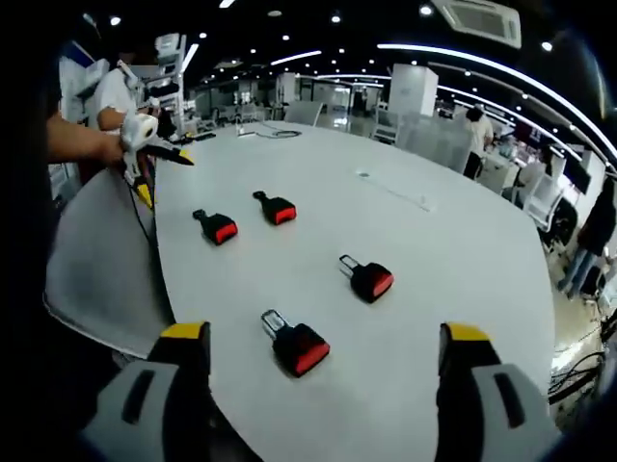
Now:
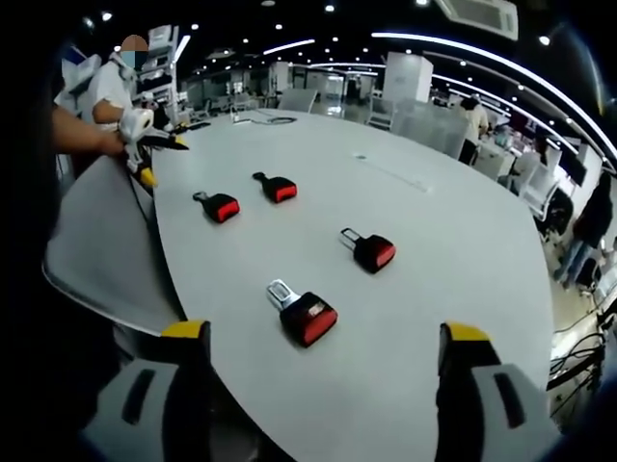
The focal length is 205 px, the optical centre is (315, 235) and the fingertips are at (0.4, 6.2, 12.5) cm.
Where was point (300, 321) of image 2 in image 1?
[292, 352]
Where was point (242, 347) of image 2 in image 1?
[237, 374]
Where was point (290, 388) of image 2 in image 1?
[282, 415]
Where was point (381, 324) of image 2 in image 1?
[375, 354]
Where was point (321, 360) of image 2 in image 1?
[313, 389]
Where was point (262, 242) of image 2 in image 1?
[260, 266]
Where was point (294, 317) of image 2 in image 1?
[287, 347]
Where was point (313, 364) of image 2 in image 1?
[306, 391]
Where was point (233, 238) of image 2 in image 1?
[231, 261]
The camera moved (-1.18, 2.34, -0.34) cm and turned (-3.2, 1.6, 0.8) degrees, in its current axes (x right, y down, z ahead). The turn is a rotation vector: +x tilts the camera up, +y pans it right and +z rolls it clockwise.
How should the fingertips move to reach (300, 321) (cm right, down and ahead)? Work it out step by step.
In image 1: (292, 352)
Lens distortion: too large to triangulate
Estimated depth ≈ 19.4 cm
Right of the camera ≈ -1.5 cm
Down from the camera ≈ 8.7 cm
Offset = (right, down, depth) - fingertips = (-1.5, 8.7, 19.4) - (0.4, 6.2, 12.5) = (-1.9, 2.5, 6.9) cm
Is that point where the fingertips would close? no
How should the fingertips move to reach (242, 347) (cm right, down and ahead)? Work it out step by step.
In image 1: (237, 374)
Lens distortion: too large to triangulate
Estimated depth ≈ 18.7 cm
Right of the camera ≈ -7.9 cm
Down from the camera ≈ 12.2 cm
Offset = (right, down, depth) - fingertips = (-7.9, 12.2, 18.7) - (0.4, 6.2, 12.5) = (-8.3, 6.0, 6.2) cm
Is that point where the fingertips would close? no
